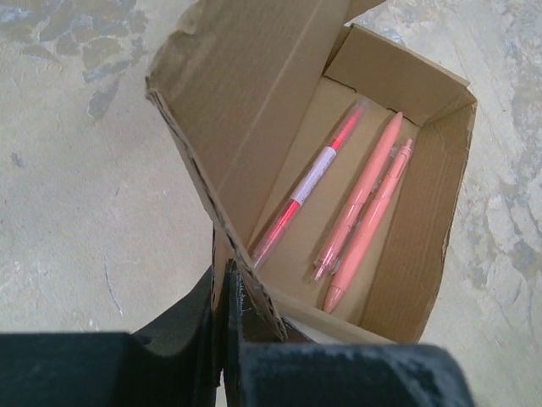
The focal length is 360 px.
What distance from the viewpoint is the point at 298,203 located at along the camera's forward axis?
247 mm

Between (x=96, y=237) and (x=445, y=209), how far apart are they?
213 mm

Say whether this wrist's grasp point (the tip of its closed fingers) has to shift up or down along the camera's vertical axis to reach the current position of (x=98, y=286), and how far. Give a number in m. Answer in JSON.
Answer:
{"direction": "down", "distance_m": 0.023}

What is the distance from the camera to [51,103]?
8.98 inches

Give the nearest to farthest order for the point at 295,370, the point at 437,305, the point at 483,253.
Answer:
the point at 295,370 < the point at 437,305 < the point at 483,253

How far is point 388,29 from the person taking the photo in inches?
12.45

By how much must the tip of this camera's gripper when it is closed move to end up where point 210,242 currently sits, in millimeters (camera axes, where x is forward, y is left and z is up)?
(82, 22, 1)

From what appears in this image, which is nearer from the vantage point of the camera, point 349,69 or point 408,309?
point 408,309

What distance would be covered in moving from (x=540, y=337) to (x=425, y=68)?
20.8cm

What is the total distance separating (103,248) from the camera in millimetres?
212

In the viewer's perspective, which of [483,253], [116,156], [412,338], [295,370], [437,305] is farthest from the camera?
[483,253]

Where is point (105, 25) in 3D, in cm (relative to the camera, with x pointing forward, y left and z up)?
(25.3, 11.9, 12.8)

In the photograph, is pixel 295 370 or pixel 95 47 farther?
pixel 95 47

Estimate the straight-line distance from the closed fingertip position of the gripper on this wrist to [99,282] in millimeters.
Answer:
105

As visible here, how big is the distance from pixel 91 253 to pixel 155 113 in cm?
10.2

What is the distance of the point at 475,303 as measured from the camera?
0.867 ft

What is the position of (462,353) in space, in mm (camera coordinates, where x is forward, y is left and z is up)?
(252, -129, -101)

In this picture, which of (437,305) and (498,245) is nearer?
(437,305)

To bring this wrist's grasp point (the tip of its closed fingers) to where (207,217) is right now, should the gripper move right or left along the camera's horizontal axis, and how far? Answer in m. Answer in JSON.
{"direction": "left", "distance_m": 0.025}

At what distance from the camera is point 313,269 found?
9.58 inches

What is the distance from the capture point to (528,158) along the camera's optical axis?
0.314 metres

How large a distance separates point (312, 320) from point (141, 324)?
9.9 cm

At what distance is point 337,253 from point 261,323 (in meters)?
0.169

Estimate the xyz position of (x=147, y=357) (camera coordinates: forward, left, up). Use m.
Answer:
(0.039, 0.014, -0.017)

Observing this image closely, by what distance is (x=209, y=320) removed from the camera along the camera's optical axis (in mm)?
87

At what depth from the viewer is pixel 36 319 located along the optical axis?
194mm

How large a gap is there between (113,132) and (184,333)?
0.194 metres
